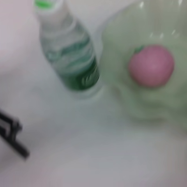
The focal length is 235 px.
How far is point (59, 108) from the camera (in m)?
0.36
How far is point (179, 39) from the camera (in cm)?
39.1
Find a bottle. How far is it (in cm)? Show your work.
Pixel: (68, 58)
Edges: (43, 52), (90, 39)
Size in the image = sqrt((90 - 43)**2 + (52 - 39)**2) = 49 px
Physical size ~ 5.6 cm
Depth = focal length * physical size / size in the image = 235 * 5.6 / 49 = 26.9 cm
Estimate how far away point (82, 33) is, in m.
0.26
